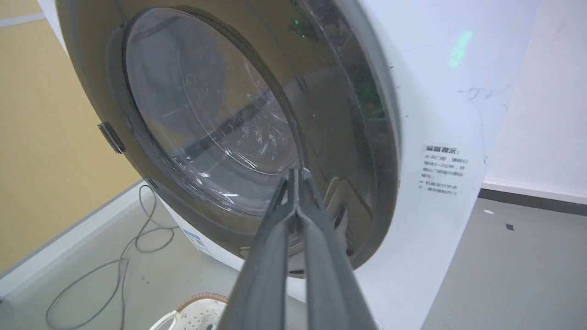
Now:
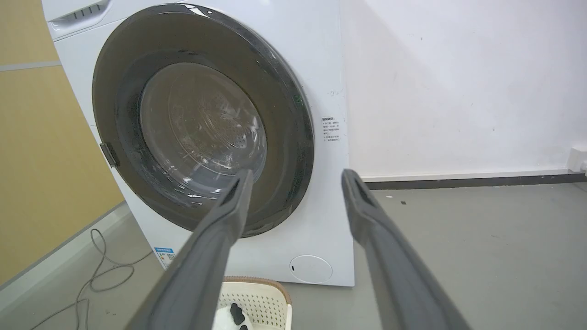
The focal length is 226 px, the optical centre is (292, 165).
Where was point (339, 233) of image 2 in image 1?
[405, 304]
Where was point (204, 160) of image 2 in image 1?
[227, 152]
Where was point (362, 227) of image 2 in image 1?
on the gripper
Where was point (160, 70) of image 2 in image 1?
[140, 22]
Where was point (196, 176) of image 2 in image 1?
[215, 171]
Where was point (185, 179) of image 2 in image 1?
[200, 175]
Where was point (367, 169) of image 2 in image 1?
hidden
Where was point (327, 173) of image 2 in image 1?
[409, 235]
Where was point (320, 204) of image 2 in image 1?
[384, 265]
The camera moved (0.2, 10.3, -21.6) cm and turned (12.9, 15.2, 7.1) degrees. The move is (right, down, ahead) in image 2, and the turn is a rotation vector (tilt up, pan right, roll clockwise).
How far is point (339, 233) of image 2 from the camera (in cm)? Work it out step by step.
Same point in image 1: (405, 304)
Lens distortion: small
Corrected for the turn = (405, 304) rotated by (-12.9, -15.2, -7.1) degrees = (369, 352)
Shift in y = 352 - 233 = 119 px
Pixels from centre = 352 - 165 = 187 px
Depth = (focal length * move down - pixels from centre * move ahead) / shift = (226 * 10.3 - 187 * (-21.6)) / 119 = (2327.8 - (-4039.2)) / 119 = 6367 / 119 = 53.5 cm
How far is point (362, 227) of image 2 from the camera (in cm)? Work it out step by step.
Same point in image 1: it moves with the camera, so can't triangulate
Estimated depth ~ 8.6 cm
